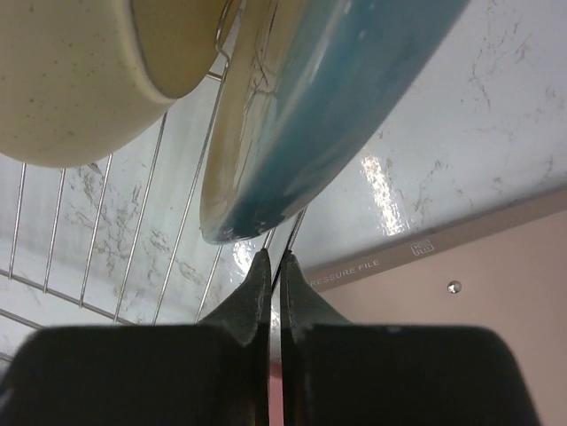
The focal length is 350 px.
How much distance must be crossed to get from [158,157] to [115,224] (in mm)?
66

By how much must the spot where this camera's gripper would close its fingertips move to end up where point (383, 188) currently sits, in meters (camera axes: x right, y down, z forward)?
(0.071, -0.038, 0.086)

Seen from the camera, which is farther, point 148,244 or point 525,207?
point 148,244

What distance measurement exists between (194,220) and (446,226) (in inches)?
7.06

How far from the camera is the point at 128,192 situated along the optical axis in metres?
0.26

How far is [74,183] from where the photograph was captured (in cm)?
26.6

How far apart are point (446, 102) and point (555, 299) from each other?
0.14 meters

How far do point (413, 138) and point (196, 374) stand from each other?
0.732 ft

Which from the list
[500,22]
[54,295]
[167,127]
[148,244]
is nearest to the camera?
[500,22]

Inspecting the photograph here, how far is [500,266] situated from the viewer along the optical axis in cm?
21.1

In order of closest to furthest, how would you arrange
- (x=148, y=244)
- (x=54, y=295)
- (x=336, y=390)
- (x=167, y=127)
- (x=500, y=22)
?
(x=336, y=390) < (x=500, y=22) < (x=167, y=127) < (x=148, y=244) < (x=54, y=295)

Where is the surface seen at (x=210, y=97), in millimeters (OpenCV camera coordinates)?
(-48, -79, 235)

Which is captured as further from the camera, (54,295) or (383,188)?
(54,295)

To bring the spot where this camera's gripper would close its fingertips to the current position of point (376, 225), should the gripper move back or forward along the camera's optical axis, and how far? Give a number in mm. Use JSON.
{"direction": "forward", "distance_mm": 93}

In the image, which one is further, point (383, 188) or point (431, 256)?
point (383, 188)

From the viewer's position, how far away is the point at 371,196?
0.780 ft

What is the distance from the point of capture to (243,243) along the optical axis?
0.26m

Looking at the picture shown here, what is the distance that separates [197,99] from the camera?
0.775 ft

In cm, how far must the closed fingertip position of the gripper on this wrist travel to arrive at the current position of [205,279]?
14.0

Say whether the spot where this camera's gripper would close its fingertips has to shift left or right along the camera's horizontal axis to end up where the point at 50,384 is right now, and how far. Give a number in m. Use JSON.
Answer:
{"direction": "left", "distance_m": 0.019}

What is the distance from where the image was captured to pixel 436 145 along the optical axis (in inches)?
8.78

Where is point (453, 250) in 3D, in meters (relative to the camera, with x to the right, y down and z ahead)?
(0.105, 0.023, 0.211)

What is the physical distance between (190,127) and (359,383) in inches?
9.27

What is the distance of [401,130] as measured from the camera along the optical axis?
0.22 meters

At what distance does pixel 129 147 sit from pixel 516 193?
0.27 metres

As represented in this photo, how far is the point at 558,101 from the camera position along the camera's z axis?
20.7 cm

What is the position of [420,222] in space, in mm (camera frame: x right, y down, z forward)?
(95, 6, 237)
